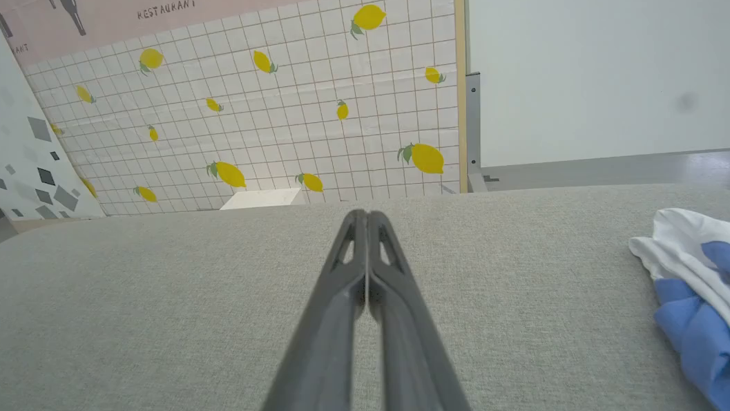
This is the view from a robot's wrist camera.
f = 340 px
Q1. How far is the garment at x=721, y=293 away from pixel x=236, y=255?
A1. 368 millimetres

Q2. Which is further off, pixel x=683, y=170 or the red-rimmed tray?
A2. red-rimmed tray not visible

